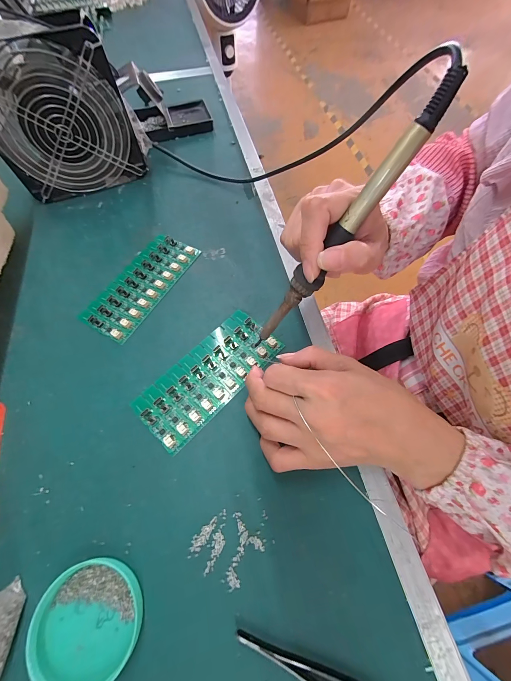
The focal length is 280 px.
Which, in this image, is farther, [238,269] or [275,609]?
[238,269]

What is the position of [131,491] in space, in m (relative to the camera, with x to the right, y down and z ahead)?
(-0.098, 0.119, 0.224)

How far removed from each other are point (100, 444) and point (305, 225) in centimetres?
23.8

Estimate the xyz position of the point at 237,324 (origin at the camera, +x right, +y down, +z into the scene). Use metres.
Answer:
(-0.019, -0.016, 0.288)

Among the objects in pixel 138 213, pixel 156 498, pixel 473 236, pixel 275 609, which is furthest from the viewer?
pixel 138 213

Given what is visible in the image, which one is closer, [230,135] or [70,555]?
[70,555]

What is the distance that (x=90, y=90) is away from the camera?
30.3cm

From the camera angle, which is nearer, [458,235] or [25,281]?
[458,235]

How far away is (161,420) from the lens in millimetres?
248

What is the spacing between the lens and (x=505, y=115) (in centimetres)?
26.0

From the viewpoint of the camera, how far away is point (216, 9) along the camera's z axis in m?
0.949

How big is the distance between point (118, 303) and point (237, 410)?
0.564 ft

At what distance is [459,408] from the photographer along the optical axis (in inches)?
10.93

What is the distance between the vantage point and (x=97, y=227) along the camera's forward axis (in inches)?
14.11

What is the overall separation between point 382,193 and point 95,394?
0.278 metres

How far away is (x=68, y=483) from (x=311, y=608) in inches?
7.98

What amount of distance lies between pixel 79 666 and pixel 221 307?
0.913ft

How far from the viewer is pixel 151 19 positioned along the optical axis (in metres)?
0.676

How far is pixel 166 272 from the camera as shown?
1.040 ft

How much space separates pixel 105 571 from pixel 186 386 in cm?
14.0

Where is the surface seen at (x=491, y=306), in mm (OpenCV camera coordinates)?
(180, -26, 217)

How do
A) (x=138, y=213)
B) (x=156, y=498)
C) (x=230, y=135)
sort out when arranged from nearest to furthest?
(x=156, y=498)
(x=138, y=213)
(x=230, y=135)

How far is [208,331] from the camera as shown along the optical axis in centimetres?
28.8
